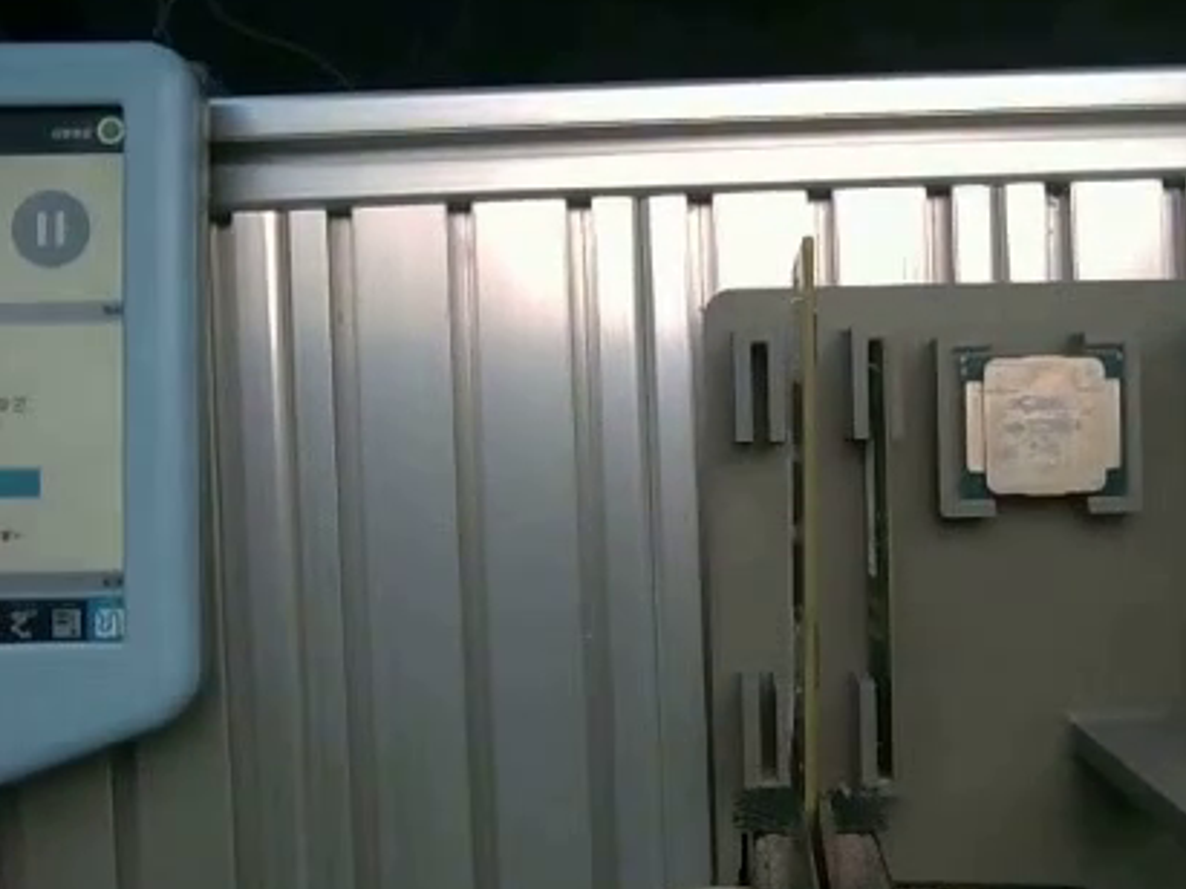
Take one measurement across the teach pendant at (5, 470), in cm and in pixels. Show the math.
Actual size ≈ 22.0 cm
Edge pixels: (5, 47), (5, 780)
Size in the image = 780 − 47 = 733 px
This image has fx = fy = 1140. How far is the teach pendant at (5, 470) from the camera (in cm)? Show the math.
Distance from the camera = focal length × actual size / size in the image = 1140 × 22.0 / 733 = 34.2 cm
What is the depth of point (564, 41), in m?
1.19
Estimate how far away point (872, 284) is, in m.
0.38
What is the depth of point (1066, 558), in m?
0.37
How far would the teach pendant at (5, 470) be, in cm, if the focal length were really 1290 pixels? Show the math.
Distance from the camera = focal length × actual size / size in the image = 1290 × 22.0 / 733 = 38.7 cm
